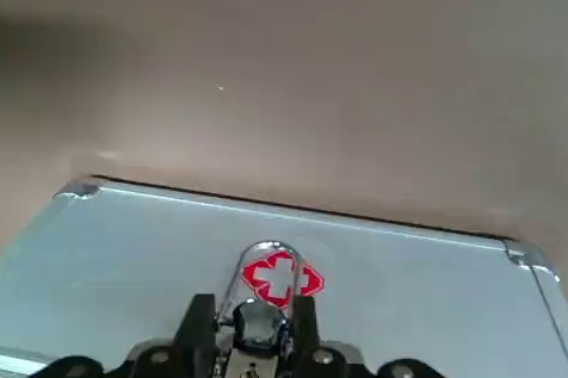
Measured along the approach axis, the fingertips are short of the red cross @ (281, 279) by 3.3 cm.
I need to move sideways to line up with the red cross @ (281, 279), and the move is 0.8 cm to the right.
Relative to the gripper's fingertips, the latch @ (255, 335) is positioned 0.1 cm to the right, 0.2 cm down and 0.7 cm back.
To bring the jaws onto the red cross @ (281, 279) vertically in the wrist view, the gripper should travel 0.2 cm up.
